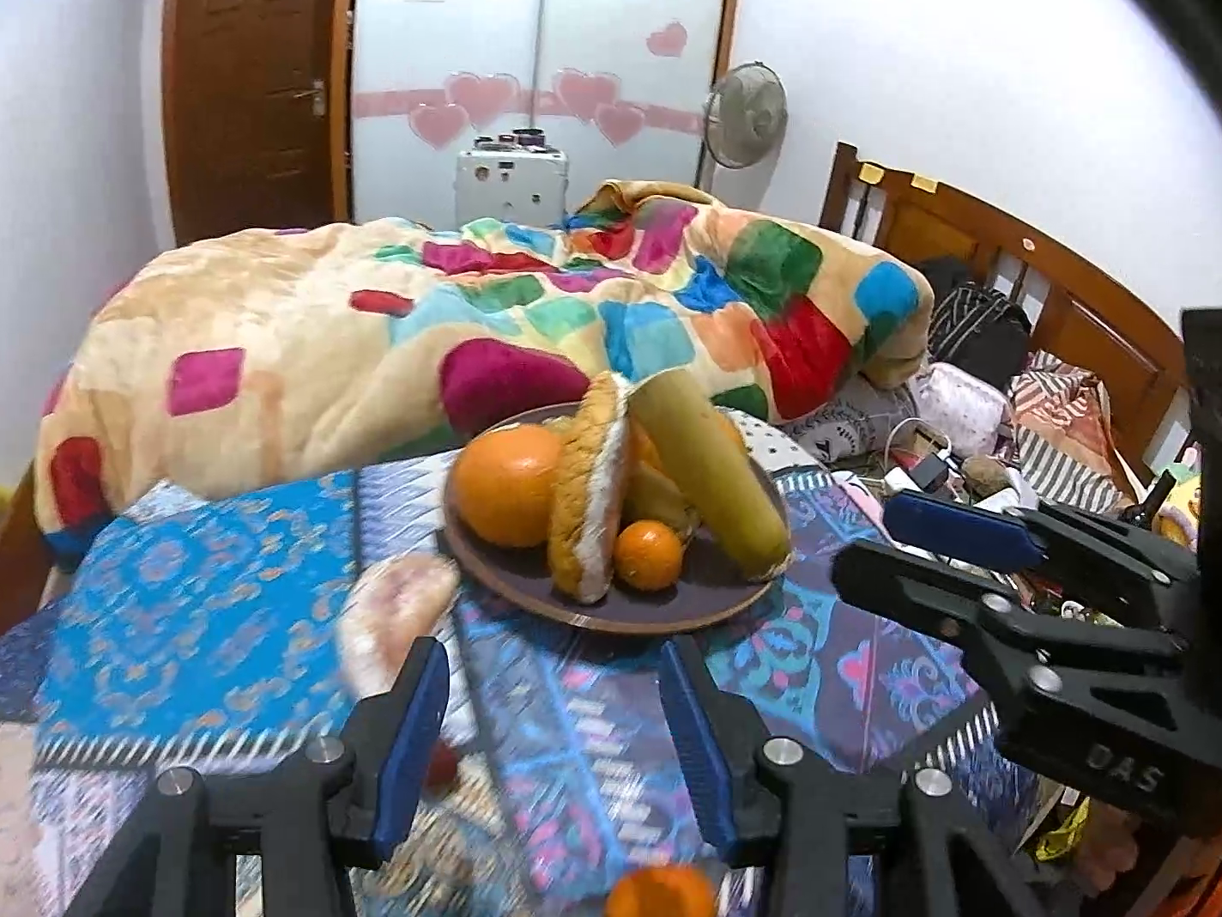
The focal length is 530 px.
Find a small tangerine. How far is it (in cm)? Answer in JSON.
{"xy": [647, 555], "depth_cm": 24.0}
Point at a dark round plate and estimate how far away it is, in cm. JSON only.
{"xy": [667, 611], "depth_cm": 24.2}
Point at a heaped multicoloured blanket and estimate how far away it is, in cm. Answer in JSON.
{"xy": [469, 332], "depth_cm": 48.6}
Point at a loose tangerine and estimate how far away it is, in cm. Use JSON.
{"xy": [660, 913], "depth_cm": 12.7}
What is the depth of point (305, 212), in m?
2.02
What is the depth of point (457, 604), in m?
0.25
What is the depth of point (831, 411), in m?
0.66
